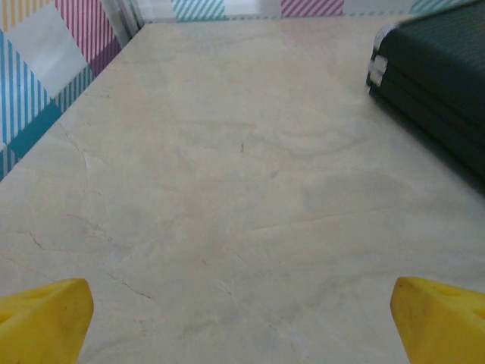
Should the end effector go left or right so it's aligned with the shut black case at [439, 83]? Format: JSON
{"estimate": "right"}
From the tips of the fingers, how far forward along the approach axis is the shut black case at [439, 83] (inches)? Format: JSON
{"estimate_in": 5.4}
